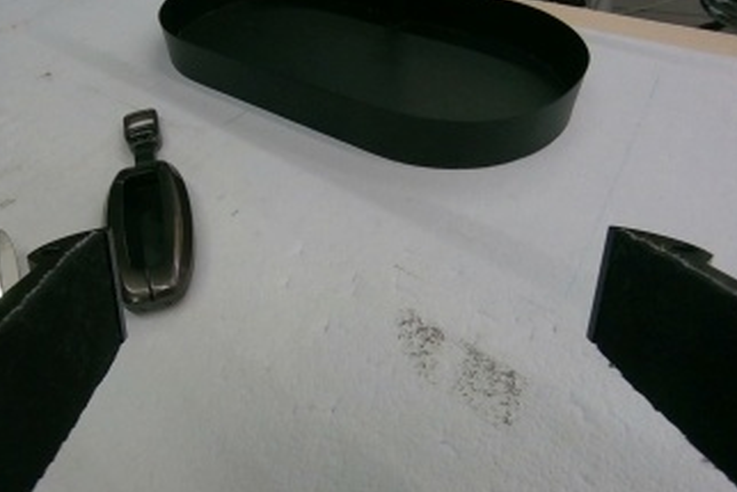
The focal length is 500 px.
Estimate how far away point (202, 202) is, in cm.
25.5
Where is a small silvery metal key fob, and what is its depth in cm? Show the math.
Pixel: (149, 207)
Edge pixels: (109, 217), (188, 202)
Span in pixels = √((188 − 109)² + (217 − 202)²) = 80 px
True span ≈ 3.6 cm
Depth = focal length × true span / span in pixels = 500 × 3.6 / 80 = 22.5 cm
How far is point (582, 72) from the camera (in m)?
0.271
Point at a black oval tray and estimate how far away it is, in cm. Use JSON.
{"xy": [429, 72], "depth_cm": 32.5}
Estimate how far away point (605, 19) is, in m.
0.401
